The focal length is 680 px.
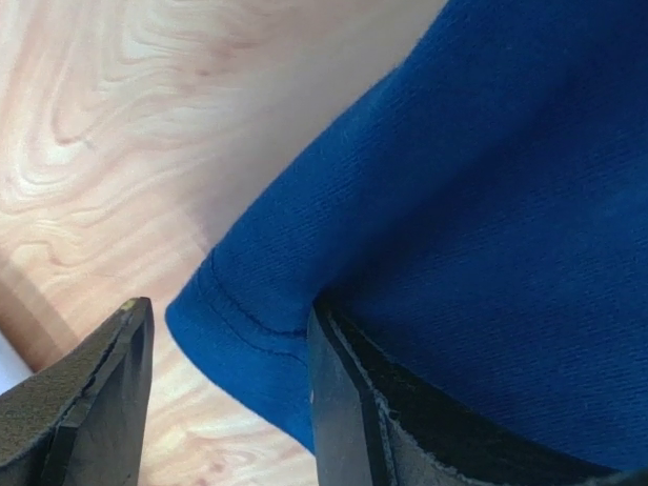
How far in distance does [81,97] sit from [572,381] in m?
0.12

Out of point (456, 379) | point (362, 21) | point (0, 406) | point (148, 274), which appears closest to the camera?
point (0, 406)

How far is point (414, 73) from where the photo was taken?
9.8 cm

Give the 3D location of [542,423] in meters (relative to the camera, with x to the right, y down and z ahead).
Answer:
(0.038, 0.032, 0.128)

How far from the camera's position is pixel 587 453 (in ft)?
0.41

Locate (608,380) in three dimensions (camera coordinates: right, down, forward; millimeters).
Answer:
(45, 22, 116)

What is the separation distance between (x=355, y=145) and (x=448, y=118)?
1.6 centimetres

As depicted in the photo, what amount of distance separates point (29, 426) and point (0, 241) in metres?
0.19

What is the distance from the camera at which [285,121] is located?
0.13m

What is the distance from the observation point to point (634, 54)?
0.09m

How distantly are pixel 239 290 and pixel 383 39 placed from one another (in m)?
0.06

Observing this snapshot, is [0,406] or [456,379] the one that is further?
[456,379]

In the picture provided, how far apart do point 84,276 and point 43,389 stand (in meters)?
0.13

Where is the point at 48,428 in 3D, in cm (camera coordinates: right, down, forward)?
(-3.1, 2.1, 7.4)

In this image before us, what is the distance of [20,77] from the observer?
6.83 inches

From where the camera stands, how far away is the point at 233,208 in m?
0.15

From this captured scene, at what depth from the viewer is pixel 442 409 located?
0.09 m

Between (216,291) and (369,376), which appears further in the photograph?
(216,291)

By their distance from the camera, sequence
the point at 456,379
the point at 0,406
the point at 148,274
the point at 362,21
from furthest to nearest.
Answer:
the point at 148,274 → the point at 456,379 → the point at 362,21 → the point at 0,406

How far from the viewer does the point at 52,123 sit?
177mm

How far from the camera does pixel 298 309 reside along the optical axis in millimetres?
145

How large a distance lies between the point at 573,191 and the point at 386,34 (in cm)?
3.6
